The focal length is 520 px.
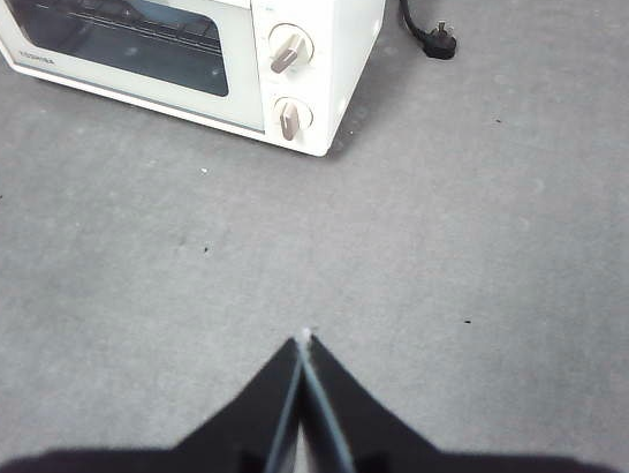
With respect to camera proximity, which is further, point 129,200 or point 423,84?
point 423,84

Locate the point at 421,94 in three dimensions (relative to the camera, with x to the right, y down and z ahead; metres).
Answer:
(0.121, -0.162, 0.599)

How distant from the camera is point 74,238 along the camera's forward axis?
1.616 feet

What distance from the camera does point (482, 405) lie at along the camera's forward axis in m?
0.42

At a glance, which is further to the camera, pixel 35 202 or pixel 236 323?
pixel 35 202

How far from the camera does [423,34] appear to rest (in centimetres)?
63.1

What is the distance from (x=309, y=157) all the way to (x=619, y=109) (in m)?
0.35

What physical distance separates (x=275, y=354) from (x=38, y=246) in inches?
17.70

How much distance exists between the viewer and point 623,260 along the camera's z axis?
494 mm

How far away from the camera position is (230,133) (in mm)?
563

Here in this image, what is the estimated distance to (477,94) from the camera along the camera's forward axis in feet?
1.97

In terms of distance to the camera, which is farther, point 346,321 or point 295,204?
point 295,204

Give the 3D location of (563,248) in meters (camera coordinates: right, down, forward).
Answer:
(0.237, 0.012, 0.499)

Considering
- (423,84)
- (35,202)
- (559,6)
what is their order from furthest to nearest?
1. (559,6)
2. (423,84)
3. (35,202)

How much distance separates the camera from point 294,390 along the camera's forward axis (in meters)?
0.10

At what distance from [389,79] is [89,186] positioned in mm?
352

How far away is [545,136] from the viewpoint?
0.57 metres

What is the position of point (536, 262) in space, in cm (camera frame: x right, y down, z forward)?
(20.7, 2.4, 49.0)

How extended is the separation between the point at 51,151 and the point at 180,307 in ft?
0.77

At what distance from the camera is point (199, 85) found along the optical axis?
1.624 feet

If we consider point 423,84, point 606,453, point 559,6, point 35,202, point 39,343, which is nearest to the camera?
point 606,453

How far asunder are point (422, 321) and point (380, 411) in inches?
14.87

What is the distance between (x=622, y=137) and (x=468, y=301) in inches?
10.77
